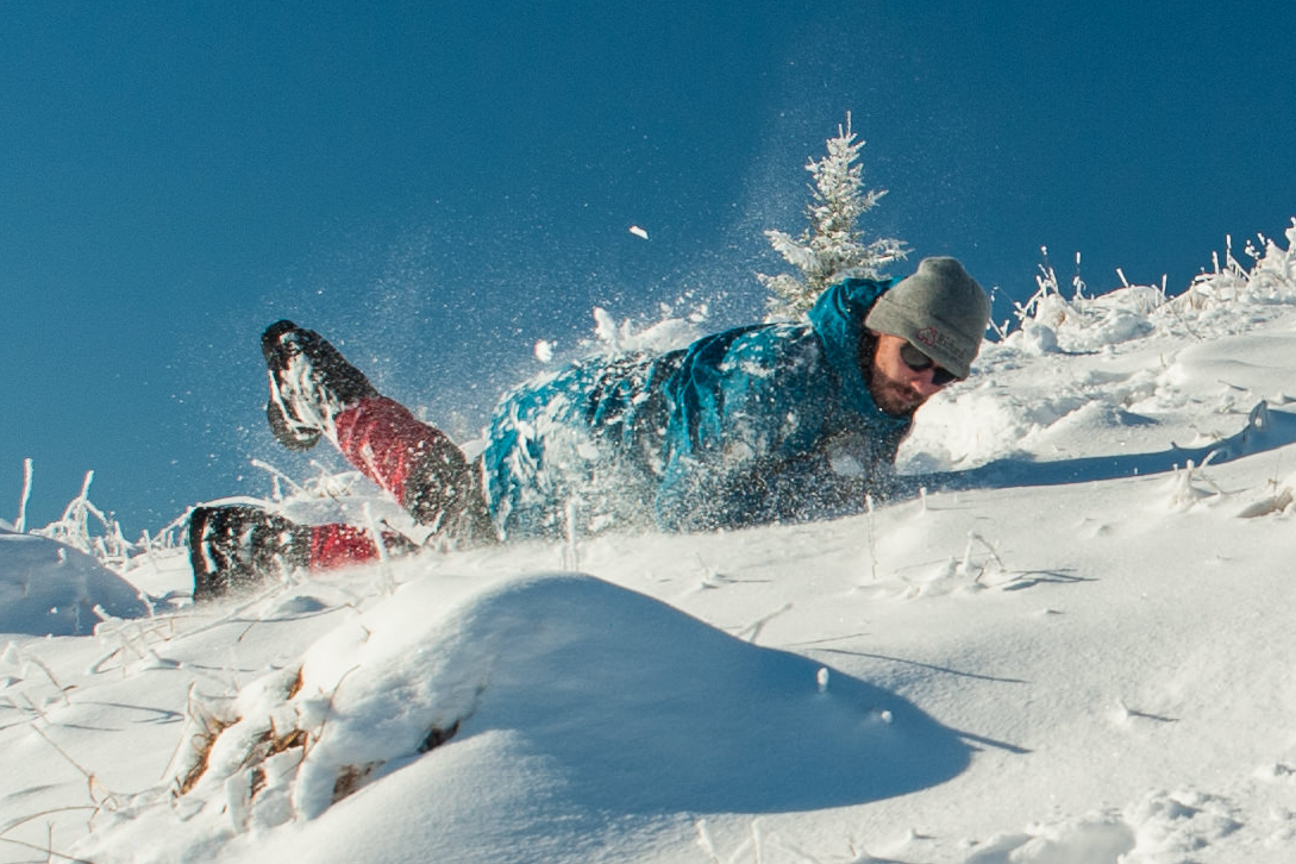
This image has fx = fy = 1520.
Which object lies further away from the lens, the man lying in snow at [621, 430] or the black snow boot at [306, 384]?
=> The black snow boot.
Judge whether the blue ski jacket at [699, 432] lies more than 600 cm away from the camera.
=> No.
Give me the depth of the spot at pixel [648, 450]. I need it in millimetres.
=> 2659 mm.
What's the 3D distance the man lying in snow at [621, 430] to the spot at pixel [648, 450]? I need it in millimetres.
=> 61 mm.
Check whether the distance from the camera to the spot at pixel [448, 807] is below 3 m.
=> Yes.
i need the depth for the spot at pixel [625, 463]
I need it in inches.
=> 105.3 in.
